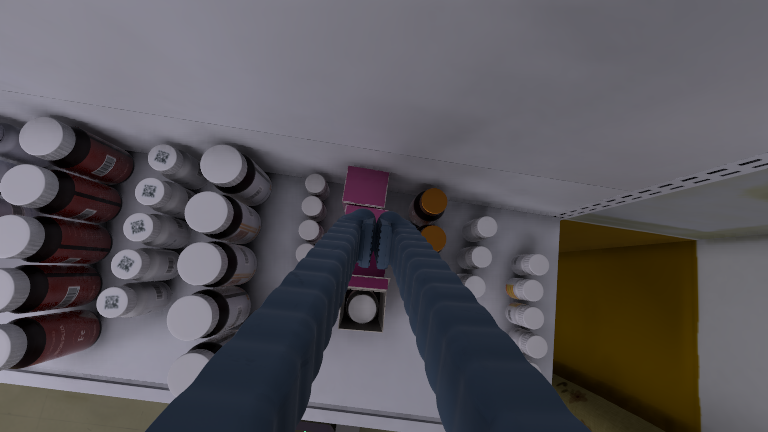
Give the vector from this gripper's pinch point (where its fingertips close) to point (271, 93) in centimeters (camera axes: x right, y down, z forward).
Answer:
(-8.1, -11.7, -4.0)

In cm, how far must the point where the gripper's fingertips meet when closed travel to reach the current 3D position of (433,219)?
16.8

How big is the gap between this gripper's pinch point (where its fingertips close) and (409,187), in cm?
19.3

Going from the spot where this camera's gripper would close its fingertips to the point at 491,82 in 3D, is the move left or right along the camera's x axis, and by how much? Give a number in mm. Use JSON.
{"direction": "right", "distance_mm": 76}

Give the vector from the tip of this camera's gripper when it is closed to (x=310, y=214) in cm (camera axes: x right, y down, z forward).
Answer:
(-9.1, -2.1, 14.4)

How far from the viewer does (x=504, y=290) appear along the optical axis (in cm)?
50.1

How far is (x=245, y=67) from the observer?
0.23m

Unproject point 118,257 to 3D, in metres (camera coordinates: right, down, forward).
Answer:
(-0.314, 0.049, 0.390)

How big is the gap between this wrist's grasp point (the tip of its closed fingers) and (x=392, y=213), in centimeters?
2.8

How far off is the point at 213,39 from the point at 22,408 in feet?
7.08

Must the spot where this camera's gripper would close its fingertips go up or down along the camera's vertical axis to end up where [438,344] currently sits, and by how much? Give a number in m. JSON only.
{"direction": "down", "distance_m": 0.028}

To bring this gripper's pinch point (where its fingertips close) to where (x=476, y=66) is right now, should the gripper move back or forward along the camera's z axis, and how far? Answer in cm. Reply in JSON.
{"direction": "back", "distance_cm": 10.7}

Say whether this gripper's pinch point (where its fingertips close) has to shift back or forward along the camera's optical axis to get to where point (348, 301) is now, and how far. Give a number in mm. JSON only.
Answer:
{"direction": "forward", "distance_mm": 120}

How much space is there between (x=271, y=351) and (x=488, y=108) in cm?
21.7

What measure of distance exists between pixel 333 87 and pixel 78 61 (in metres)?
0.20

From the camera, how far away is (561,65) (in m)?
0.18

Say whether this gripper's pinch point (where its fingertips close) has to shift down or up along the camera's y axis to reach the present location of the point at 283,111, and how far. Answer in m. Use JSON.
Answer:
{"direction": "up", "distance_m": 0.112}

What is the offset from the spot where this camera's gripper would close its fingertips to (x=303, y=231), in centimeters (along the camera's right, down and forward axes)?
(-10.0, 0.1, 13.9)

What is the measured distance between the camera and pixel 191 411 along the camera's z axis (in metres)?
0.07

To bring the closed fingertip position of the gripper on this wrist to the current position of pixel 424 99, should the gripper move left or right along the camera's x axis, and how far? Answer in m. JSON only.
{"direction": "right", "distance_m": 0.038}
